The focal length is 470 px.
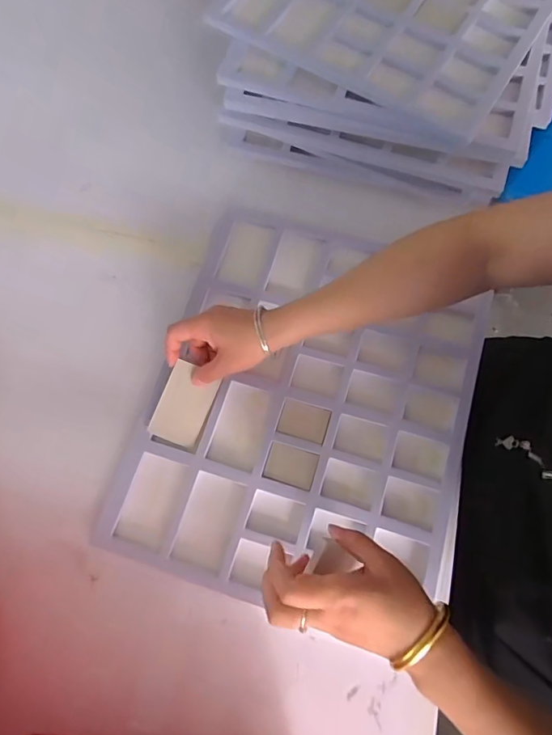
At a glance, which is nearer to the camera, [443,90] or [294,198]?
[443,90]

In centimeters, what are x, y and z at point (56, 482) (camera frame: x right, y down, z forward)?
(-24.6, 12.6, 55.3)

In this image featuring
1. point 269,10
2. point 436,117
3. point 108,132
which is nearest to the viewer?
point 436,117

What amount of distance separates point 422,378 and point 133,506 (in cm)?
34.7

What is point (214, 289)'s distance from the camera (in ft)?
1.886

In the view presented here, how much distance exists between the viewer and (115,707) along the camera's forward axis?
0.485 meters

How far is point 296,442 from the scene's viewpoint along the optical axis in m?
0.527

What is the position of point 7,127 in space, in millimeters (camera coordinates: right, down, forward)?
(-346, -314, 600)

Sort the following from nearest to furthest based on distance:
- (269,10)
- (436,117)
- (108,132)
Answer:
(436,117) < (269,10) < (108,132)

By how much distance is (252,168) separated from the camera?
60.7cm

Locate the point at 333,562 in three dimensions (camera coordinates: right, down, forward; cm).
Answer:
(4.8, 15.7, 39.9)

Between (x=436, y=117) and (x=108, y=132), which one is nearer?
(x=436, y=117)

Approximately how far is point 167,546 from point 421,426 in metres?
0.298

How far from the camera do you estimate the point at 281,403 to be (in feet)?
1.763

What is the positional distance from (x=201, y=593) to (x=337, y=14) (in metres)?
0.650

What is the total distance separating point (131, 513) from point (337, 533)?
0.232 metres

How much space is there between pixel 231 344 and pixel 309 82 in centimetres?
31.2

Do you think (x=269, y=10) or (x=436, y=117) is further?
(x=269, y=10)

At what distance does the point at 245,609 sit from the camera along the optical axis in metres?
0.508

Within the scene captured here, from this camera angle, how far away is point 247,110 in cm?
53.2

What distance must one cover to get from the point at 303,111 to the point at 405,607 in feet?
1.636

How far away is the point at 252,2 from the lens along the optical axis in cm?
53.3

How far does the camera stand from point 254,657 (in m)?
0.504
